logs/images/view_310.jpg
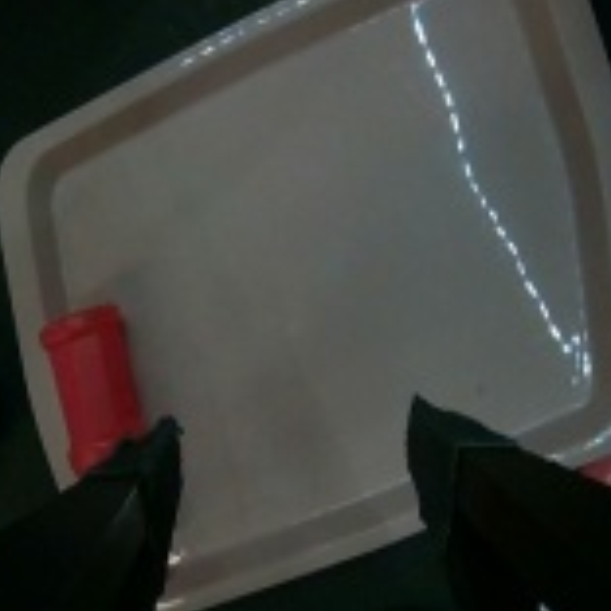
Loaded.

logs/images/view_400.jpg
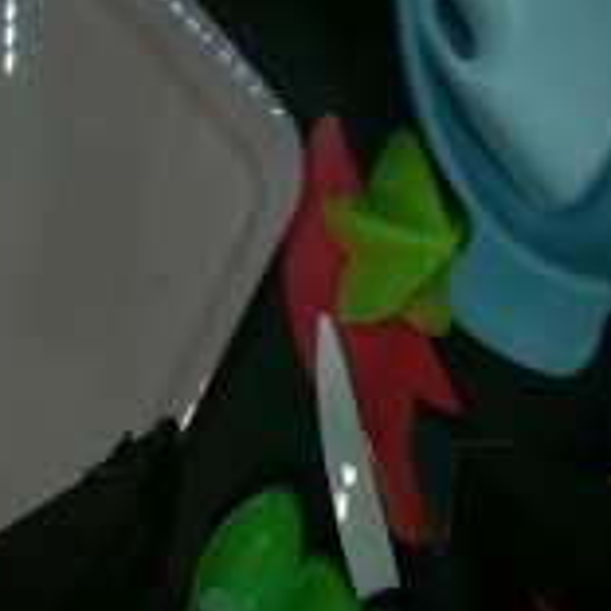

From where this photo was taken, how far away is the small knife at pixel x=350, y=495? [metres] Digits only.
0.208
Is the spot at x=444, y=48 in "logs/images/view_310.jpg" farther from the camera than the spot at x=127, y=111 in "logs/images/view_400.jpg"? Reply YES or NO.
YES
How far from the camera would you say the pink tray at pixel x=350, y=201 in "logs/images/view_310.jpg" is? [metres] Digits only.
0.228
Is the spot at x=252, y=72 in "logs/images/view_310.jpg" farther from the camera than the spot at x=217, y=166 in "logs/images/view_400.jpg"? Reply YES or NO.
YES
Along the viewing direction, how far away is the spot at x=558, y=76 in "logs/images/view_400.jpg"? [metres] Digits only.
0.164
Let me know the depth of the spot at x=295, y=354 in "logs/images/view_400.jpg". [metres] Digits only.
0.205
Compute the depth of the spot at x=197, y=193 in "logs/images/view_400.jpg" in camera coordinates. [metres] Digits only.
0.197
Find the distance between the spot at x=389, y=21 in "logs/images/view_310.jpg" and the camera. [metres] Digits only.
0.229
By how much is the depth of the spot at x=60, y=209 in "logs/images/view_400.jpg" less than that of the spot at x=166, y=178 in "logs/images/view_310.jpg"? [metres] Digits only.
0.032
